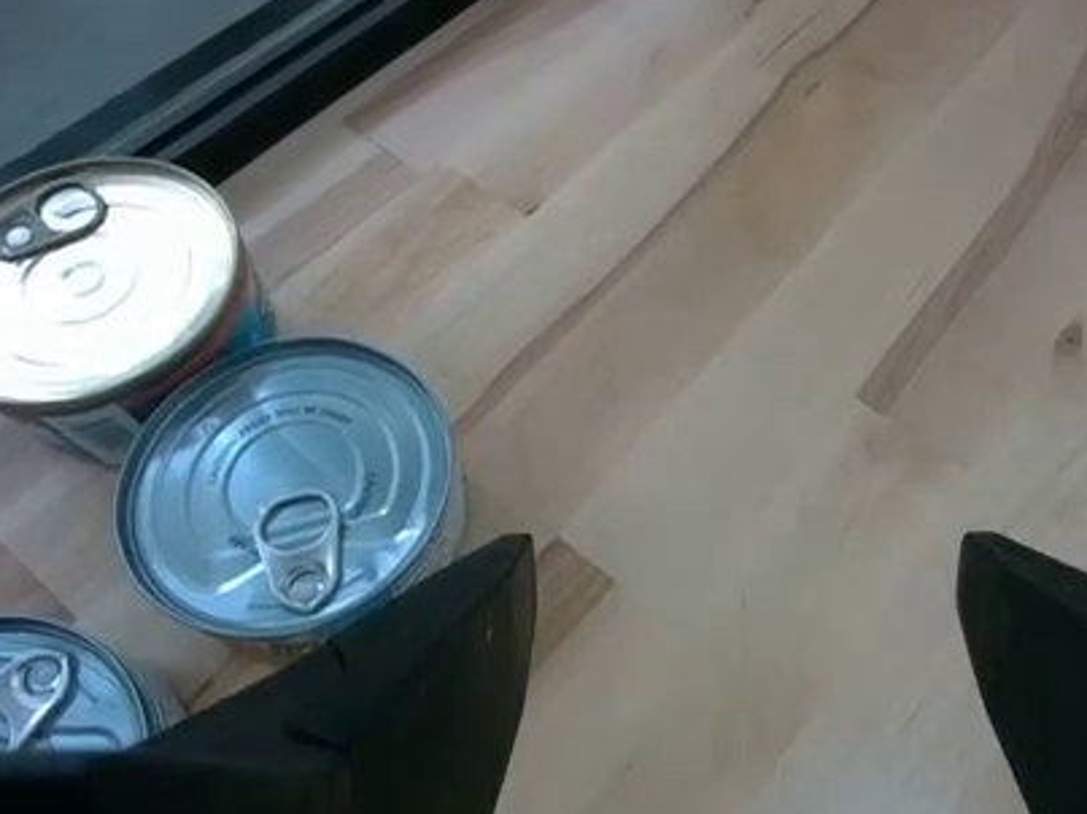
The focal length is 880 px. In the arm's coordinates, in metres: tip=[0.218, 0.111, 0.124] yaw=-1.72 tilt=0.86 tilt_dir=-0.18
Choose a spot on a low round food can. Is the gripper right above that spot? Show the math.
Low round food can: pixel (4, 683)
Spot straight below the gripper: (693, 741)
Error right in the picture ≈ -0.162 m
Error up in the picture ≈ 0.006 m
Picture right, in the arm's axes = (cos(yaw), sin(yaw)) = (cos(-1.72), sin(-1.72)) = (-0.149, -0.989)
Picture up, in the arm's axes = (-sin(yaw), cos(yaw)) = (0.989, -0.149)
Move = error right × picture right + error up × picture up = -0.162 × (-0.149, -0.989) + 0.006 × (0.989, -0.149) = (0.030, 0.159) m
Target = tip + move = (0.218, 0.111) + (0.030, 0.159) = (0.248, 0.270) m
Length of the move = √(0.030² + 0.159²) = 0.162 m
Lined up (within 0.02 m)? 0.162 ≥ 0.02, so no
